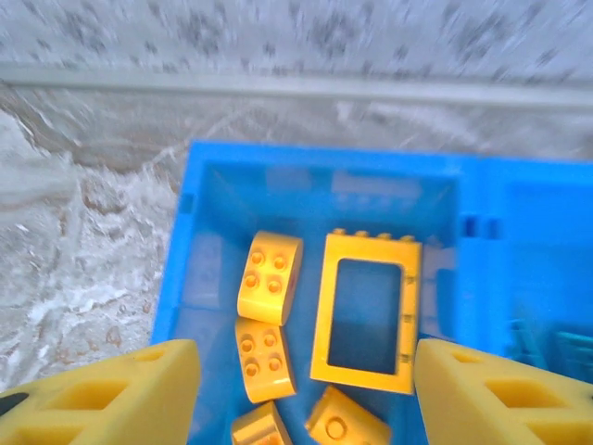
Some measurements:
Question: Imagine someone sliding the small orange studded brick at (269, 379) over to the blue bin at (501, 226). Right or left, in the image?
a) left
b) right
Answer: b

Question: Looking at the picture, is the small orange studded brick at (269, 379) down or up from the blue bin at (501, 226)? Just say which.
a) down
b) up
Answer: a

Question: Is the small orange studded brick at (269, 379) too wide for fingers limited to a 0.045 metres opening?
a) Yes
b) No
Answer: b

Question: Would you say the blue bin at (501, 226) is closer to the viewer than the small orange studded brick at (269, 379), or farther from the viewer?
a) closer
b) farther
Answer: a

